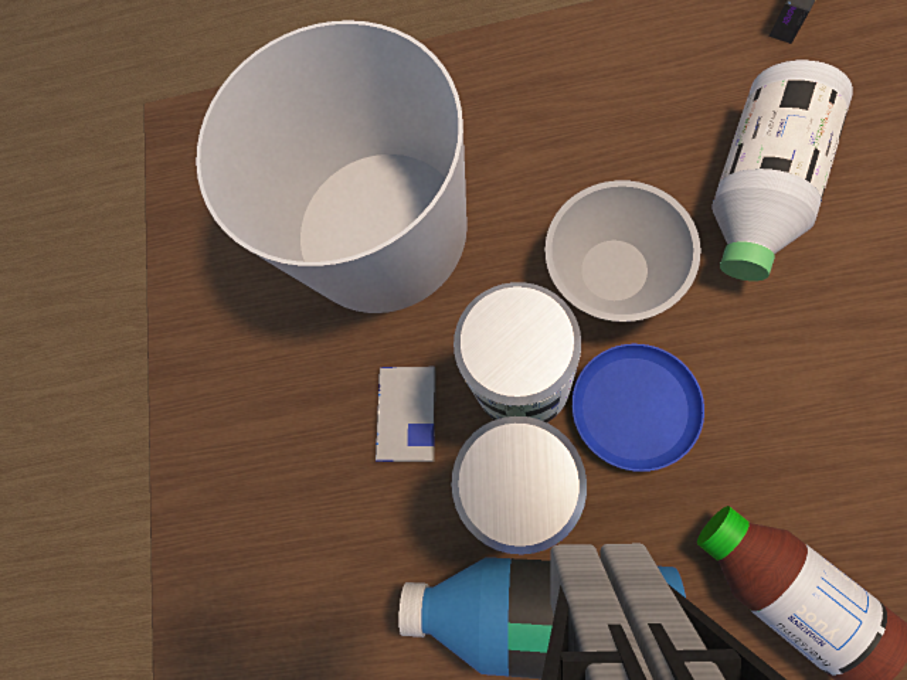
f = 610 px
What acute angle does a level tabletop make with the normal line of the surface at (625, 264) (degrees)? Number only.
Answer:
90
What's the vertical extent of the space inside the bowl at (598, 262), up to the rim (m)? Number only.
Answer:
0.039
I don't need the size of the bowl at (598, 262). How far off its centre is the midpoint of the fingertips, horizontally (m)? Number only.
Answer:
0.175
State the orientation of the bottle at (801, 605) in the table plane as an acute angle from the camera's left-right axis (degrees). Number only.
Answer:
41
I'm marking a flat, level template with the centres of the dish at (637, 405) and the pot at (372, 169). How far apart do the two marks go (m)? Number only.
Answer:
0.230
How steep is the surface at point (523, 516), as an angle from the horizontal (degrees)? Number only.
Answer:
0
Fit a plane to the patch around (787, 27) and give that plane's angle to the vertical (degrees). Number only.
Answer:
0
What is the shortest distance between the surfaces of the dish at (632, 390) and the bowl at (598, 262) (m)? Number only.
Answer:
0.020
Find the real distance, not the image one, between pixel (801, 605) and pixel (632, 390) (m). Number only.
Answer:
0.154
